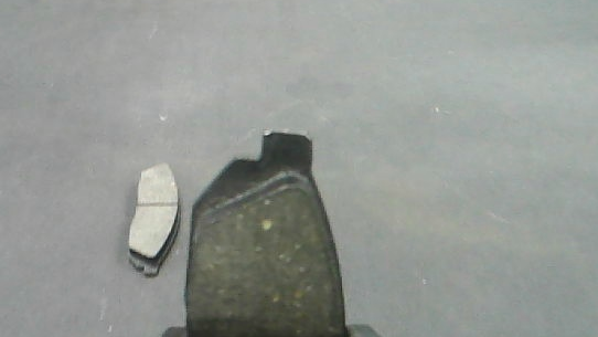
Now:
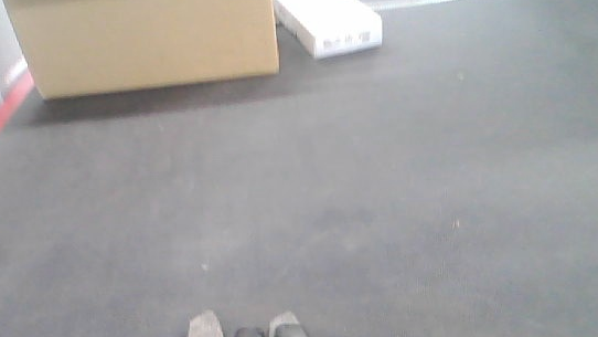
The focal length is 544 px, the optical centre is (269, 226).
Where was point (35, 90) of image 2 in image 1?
out of view
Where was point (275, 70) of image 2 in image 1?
out of view
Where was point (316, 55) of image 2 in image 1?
out of view
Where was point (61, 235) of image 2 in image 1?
[0, 61]
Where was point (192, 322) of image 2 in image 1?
[144, 173]
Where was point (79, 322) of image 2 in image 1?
[17, 157]
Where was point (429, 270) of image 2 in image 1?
[401, 153]
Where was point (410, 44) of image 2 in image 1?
out of view
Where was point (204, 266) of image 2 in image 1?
[162, 118]
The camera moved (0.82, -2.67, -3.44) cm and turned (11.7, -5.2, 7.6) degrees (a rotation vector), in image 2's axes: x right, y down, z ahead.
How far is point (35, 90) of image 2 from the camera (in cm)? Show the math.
Same point in image 1: out of view, so can't triangulate
Estimated depth ≈ 110.7 cm
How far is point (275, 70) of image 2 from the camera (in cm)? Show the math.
Same point in image 1: out of view, so can't triangulate
Estimated depth ≈ 103.1 cm
